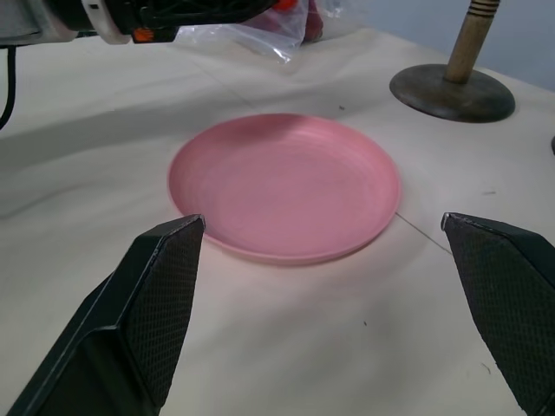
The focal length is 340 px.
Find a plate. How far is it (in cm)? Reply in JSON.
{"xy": [288, 188], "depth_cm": 30.5}
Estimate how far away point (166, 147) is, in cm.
35.1
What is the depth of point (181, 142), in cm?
36.1
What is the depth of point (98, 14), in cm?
21.8
